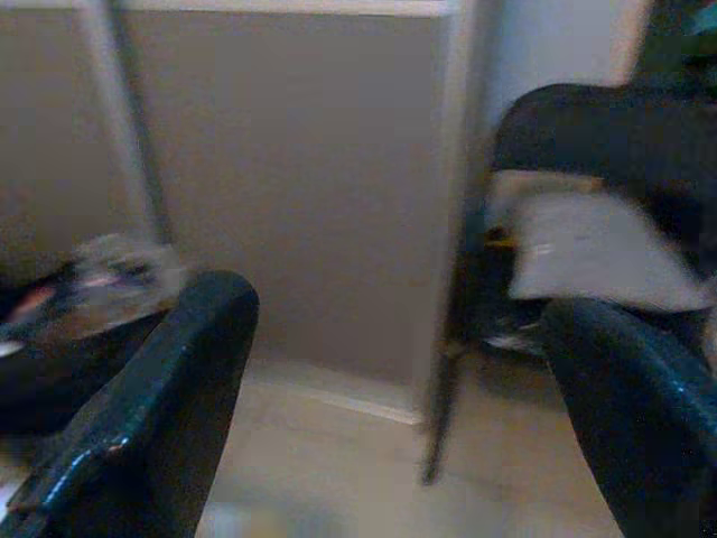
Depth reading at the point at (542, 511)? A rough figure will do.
33 in.
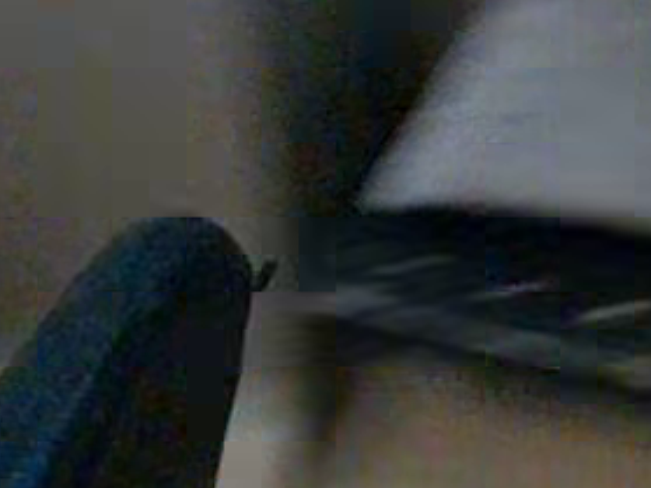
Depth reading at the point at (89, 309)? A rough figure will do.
3 in.
